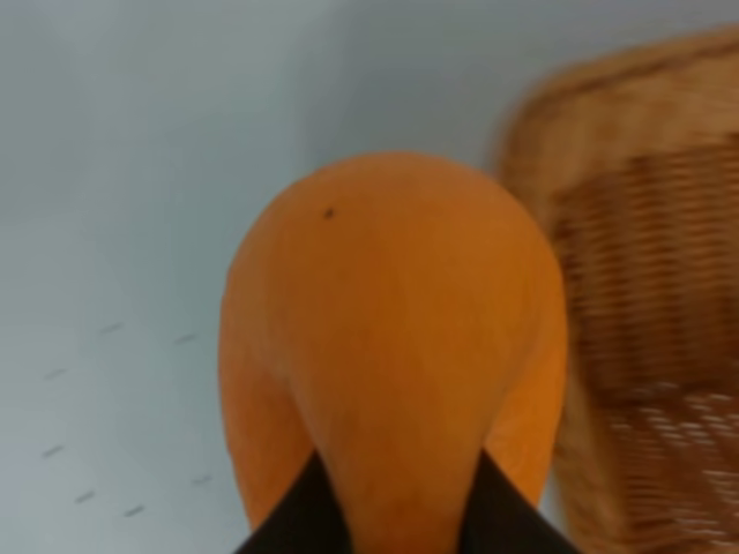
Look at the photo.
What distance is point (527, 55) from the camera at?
0.318 m
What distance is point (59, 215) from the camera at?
0.318 m
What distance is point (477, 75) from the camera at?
0.318 m
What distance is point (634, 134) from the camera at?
0.305 m
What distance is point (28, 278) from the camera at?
0.320 m
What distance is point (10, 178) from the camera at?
0.316 m
